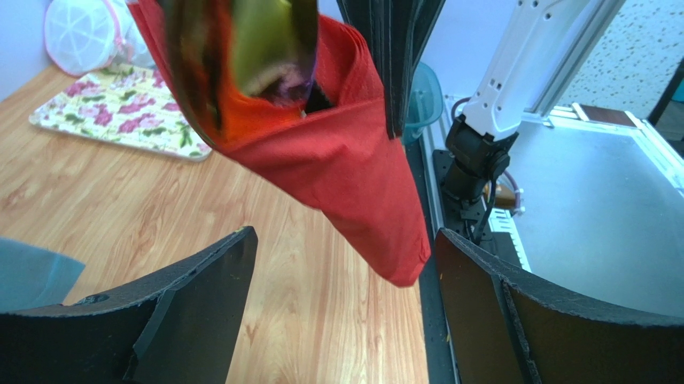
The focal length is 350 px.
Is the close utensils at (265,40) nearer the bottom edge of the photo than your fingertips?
no
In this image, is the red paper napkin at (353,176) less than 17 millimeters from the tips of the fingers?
no
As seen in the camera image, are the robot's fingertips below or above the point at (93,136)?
below
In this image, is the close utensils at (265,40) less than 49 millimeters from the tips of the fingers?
no
